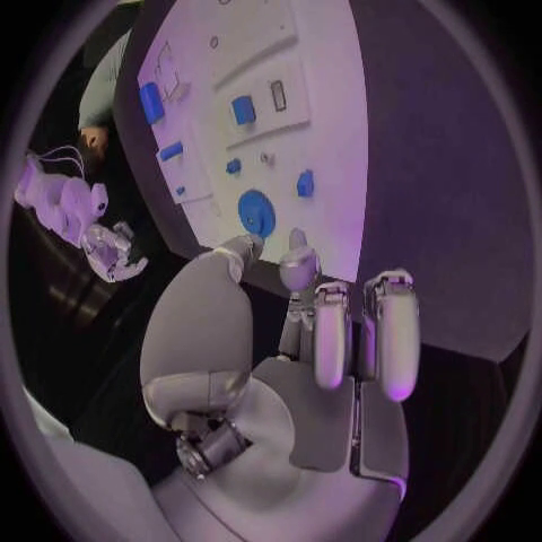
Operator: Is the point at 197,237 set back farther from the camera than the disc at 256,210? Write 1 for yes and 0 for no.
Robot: 1
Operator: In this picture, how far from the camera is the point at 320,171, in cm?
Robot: 14.4 centimetres
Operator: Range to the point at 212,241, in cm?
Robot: 32.7 centimetres
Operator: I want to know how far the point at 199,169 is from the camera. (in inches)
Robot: 8.5 inches
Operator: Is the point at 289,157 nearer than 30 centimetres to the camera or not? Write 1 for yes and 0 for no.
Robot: 1
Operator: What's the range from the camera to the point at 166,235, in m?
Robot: 0.475 metres
